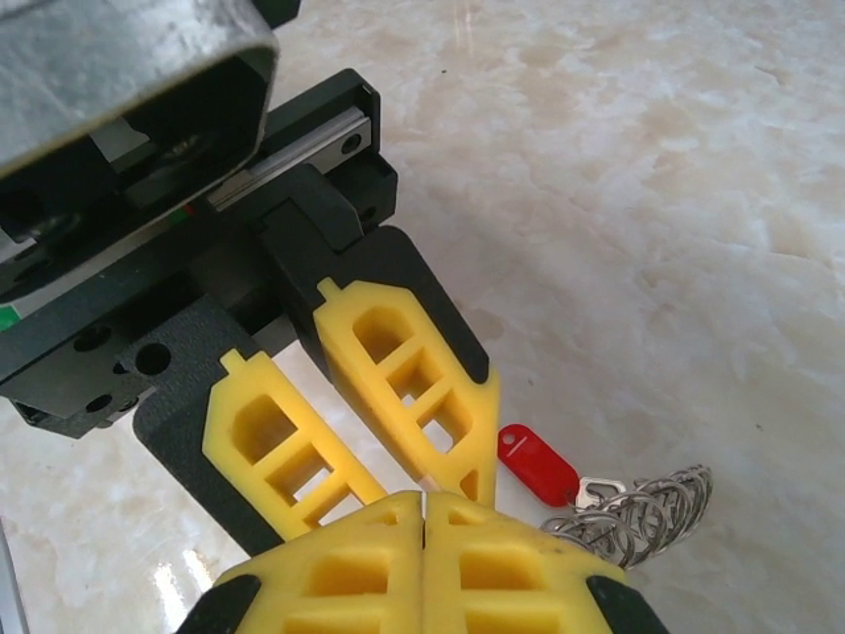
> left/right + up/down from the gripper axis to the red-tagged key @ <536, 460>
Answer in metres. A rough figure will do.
Move the gripper 0.05 m right and 0.10 m down.
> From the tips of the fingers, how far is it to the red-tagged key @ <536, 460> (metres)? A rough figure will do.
The gap is 0.17 m.
